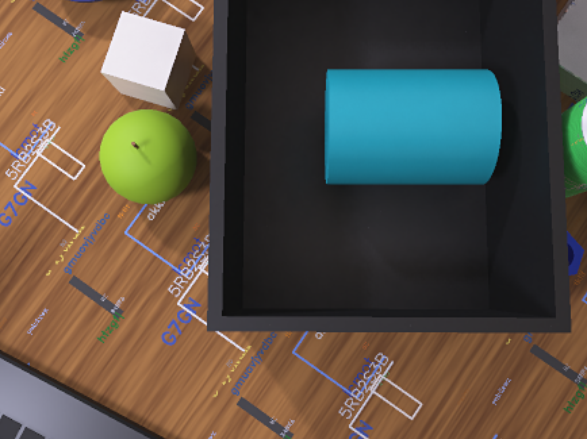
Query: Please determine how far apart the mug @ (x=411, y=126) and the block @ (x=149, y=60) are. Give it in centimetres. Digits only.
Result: 19.2
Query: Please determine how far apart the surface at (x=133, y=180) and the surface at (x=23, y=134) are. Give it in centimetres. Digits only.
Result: 12.6
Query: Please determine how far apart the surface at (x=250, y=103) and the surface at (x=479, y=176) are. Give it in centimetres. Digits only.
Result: 18.3
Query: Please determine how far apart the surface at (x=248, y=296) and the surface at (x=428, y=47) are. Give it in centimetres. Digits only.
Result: 23.8
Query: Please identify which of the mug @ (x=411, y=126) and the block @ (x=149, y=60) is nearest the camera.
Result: mug
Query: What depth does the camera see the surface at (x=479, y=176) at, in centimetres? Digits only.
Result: 38.4
